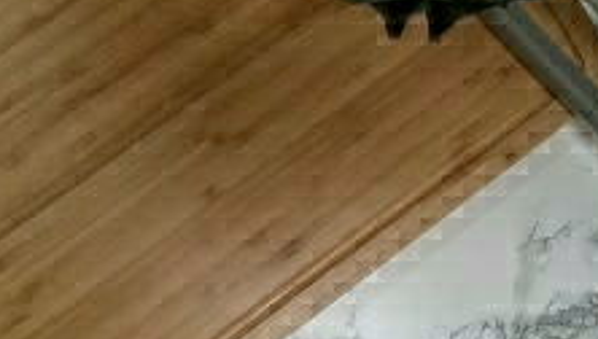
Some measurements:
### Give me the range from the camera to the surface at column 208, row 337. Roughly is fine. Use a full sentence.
Looking through the camera, the surface at column 208, row 337 is about 448 millimetres away.

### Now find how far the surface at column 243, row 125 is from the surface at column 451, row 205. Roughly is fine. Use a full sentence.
Measured point to point, the surface at column 451, row 205 and the surface at column 243, row 125 are 123 millimetres apart.

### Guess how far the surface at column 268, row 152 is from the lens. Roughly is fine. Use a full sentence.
The depth of the surface at column 268, row 152 is 462 millimetres.

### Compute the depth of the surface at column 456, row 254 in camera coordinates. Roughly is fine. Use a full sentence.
The camera sees the surface at column 456, row 254 at a depth of 475 millimetres.

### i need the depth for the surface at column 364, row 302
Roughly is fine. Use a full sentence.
From the viewpoint of this photo, the surface at column 364, row 302 is 470 millimetres away.

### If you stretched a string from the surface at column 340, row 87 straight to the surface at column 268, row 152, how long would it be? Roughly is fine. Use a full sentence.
The estimated distance from the surface at column 268, row 152 to the surface at column 340, row 87 is 55 millimetres.

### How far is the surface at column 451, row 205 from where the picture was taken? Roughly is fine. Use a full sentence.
The surface at column 451, row 205 appears at a camera distance of 461 millimetres.

